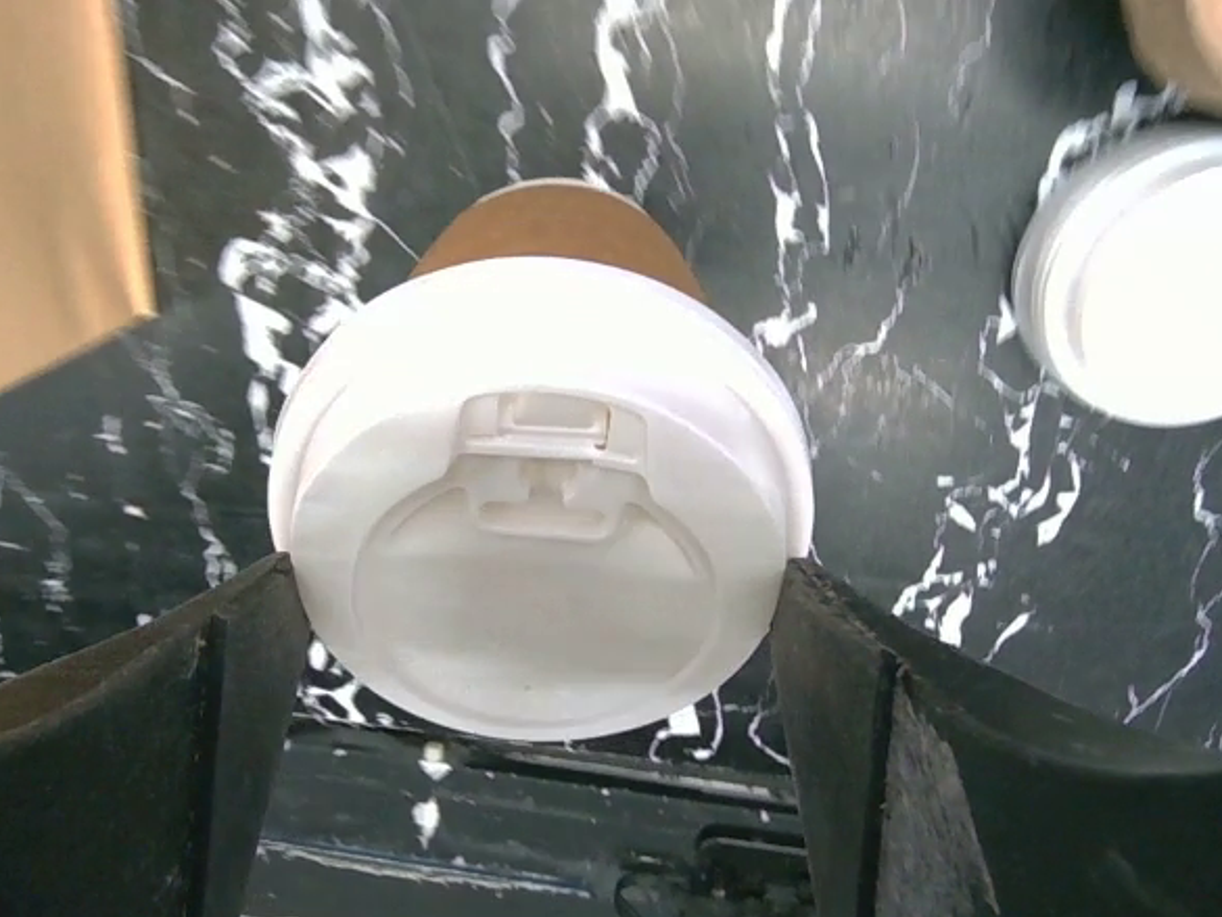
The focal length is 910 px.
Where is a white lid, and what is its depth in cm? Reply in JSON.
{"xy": [1189, 251], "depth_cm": 26.3}
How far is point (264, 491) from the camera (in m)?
0.374
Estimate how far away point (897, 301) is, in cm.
31.6
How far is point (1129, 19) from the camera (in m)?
0.240
